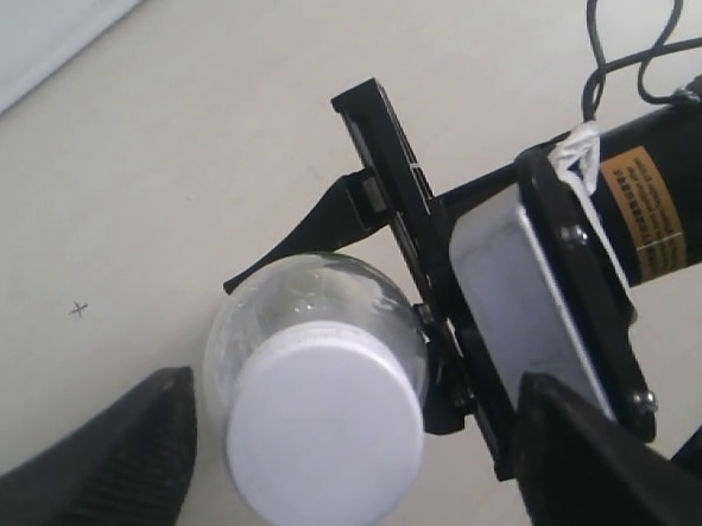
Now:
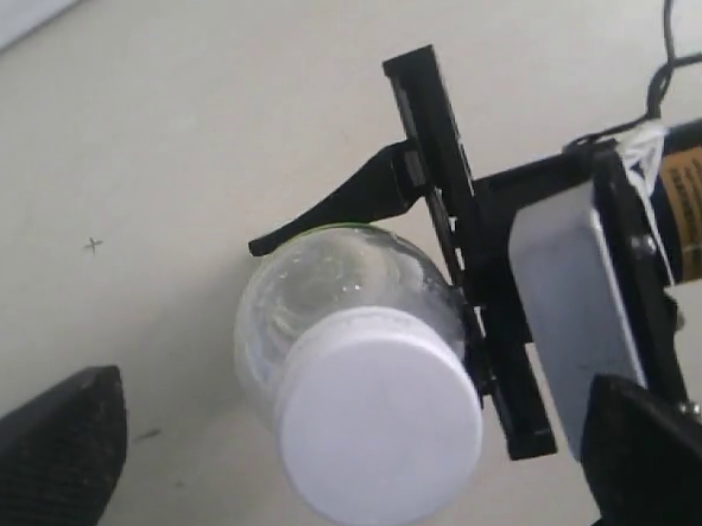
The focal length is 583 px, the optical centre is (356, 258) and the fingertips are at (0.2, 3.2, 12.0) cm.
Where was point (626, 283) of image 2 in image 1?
[562, 275]
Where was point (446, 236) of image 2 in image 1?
[414, 261]
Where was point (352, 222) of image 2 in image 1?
[315, 251]
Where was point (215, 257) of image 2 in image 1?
[195, 305]
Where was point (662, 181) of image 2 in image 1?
[606, 182]
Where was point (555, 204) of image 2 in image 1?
[488, 207]
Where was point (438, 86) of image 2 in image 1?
[386, 114]
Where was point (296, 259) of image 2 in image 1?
[253, 287]
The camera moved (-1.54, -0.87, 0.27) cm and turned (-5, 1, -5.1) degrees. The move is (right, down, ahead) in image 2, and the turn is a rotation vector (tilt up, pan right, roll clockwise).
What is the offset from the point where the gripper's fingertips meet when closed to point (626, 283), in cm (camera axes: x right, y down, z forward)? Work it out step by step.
In image 1: (562, 275)
Lens distortion: small
With the camera's turn undone = (562, 275) rotated by (5, -1, 5.1) degrees = (551, 242)
Shift in x = 551 - 626 = -75 px
Pixels from centre = 551 - 356 = 195 px
Depth = (focal length * move right - pixels from centre * move ahead) / shift = (583 * (-1.54) - 195 * 0.27) / (-75) = (-897.82 - 52.65) / (-75) = -950.47 / (-75) = 12.7 cm
Right of the camera = (x - centre x) * depth / focal length = (626 - 356) * 12.7 / 583 = 5.9 cm
Down from the camera = (y - centre y) * depth / focal length = (283 - 258) * 12.7 / 583 = 0.5 cm
Offset = (right, down, depth) - fingertips = (5.9, 0.5, 12.7) - (0.2, 3.2, 12.0) = (5.7, -2.7, 0.7) cm
Between the fingers? no
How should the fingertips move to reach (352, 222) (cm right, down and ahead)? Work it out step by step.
In image 1: (315, 251)
Lens distortion: small
With the camera's turn undone = (315, 251) rotated by (5, -1, 5.1) degrees = (308, 196)
Shift in x = 308 - 352 = -44 px
Pixels from centre = 308 - 356 = -48 px
Depth = (focal length * move right - pixels from centre * move ahead) / shift = (583 * (-1.54) - (-48) * 0.27) / (-44) = (-897.82 - (-12.96)) / (-44) = -884.86 / (-44) = 20.1 cm
Right of the camera = (x - centre x) * depth / focal length = (352 - 356) * 20.1 / 583 = -0.1 cm
Down from the camera = (y - centre y) * depth / focal length = (222 - 258) * 20.1 / 583 = -1.2 cm
Offset = (right, down, depth) - fingertips = (-0.1, -1.2, 20.1) - (0.2, 3.2, 12.0) = (-0.3, -4.4, 8.1) cm
Between the fingers? no
